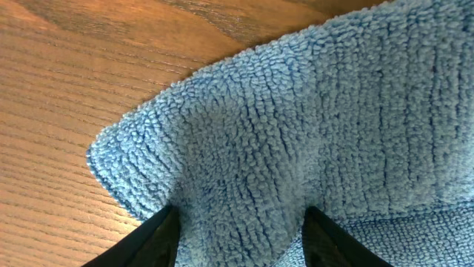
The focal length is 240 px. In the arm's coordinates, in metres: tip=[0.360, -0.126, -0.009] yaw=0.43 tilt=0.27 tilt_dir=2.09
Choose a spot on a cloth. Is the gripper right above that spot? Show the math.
Cloth: at (323, 122)
Spot straight below the gripper: (236, 218)
Gap right in the picture ≈ 0.030 m
Gap up in the picture ≈ 0.040 m
Picture right, in the arm's axes = (cos(yaw), sin(yaw)) = (cos(0.43), sin(0.43)) = (0.909, 0.417)
Picture up, in the arm's axes = (-sin(yaw), cos(yaw)) = (-0.417, 0.909)
Move = gap right * picture right + gap up * picture up = 0.030 * (0.909, 0.417) + 0.040 * (-0.417, 0.909) = (0.011, 0.049) m
Target = tip + move = (0.360, -0.126) + (0.011, 0.049) = (0.371, -0.077) m
Distance to move = sqrt(0.011^2 + 0.049^2) = 0.050 m
Lined up (within 0.02 m)? 0.050 >= 0.02, so no
